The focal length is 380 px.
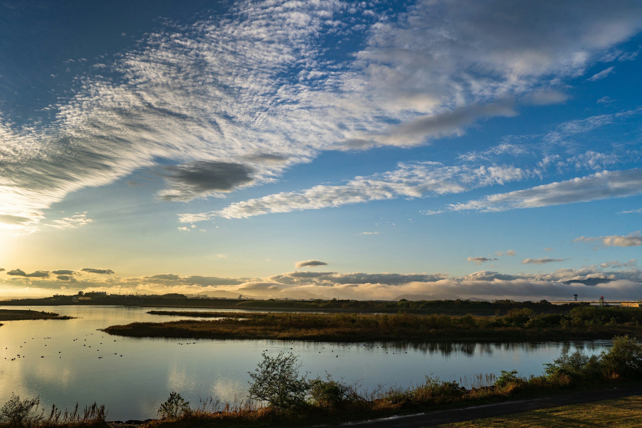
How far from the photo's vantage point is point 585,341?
6900cm

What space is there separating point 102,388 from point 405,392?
1017 inches

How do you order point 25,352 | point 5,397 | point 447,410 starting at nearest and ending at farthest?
point 447,410, point 5,397, point 25,352

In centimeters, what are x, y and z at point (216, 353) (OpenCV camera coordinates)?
(-1377, 1839, 5044)

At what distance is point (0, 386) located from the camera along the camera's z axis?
33.5m

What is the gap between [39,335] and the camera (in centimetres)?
7025

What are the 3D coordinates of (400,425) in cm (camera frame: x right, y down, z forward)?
(375, 1003, 1812)

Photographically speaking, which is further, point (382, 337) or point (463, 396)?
point (382, 337)

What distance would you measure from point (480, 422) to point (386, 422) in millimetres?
4333

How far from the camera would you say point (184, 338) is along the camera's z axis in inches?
2608

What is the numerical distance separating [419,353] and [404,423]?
1426 inches

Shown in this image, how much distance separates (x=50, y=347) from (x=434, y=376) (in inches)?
2130

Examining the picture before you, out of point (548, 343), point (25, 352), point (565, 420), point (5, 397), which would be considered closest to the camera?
point (565, 420)

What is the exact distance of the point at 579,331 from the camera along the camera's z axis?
7750 cm

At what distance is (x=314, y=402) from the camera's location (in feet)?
73.5

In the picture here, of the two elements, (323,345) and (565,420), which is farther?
(323,345)

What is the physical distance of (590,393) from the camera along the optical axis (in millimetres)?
24109

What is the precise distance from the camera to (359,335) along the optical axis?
67688 mm

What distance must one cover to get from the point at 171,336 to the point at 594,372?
6161cm

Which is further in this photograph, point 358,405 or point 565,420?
point 358,405

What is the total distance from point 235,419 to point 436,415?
414 inches

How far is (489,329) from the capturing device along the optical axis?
76375 mm

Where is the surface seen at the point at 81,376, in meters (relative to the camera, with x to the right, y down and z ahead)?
(-23.48, 15.90, 37.50)
